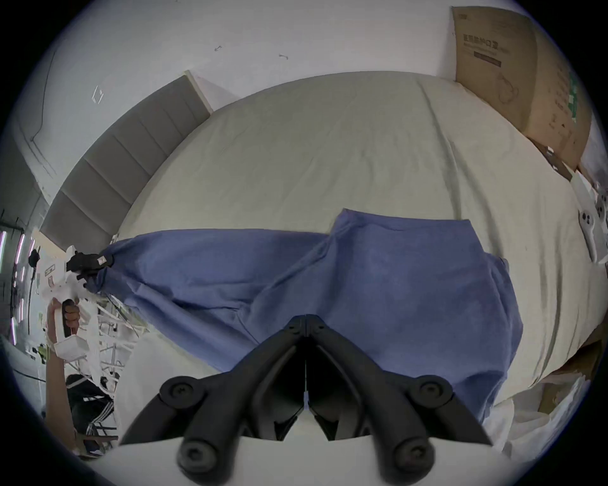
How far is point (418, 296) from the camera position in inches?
5.22

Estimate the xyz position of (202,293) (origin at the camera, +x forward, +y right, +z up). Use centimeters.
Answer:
(18.7, -12.1, -6.0)

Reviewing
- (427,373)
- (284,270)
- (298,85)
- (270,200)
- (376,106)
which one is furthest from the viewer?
(298,85)

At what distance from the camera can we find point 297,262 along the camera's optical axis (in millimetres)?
181

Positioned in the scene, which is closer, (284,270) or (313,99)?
(284,270)

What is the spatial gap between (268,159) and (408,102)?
396 millimetres

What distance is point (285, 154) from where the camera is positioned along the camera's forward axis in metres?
0.298

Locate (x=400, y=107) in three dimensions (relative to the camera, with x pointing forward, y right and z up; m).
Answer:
(0.306, 0.231, 0.325)

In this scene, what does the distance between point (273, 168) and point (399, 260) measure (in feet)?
0.784

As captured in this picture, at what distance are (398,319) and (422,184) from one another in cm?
16.8

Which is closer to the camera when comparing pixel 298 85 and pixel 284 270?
pixel 284 270

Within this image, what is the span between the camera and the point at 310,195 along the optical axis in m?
0.230

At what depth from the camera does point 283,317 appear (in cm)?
15.4

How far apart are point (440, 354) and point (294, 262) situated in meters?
0.163

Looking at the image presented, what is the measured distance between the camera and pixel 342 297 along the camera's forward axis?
153mm

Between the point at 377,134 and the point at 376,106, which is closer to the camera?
the point at 377,134

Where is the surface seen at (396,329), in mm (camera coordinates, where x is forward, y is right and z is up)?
(125, 77, -71)

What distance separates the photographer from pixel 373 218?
185 millimetres

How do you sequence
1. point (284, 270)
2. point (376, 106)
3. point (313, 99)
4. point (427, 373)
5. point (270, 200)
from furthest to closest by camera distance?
point (313, 99), point (376, 106), point (270, 200), point (284, 270), point (427, 373)

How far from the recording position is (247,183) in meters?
0.285

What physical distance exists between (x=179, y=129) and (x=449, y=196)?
1150 millimetres

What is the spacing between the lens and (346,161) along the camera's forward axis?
0.247 metres

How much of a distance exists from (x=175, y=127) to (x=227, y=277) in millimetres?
1014
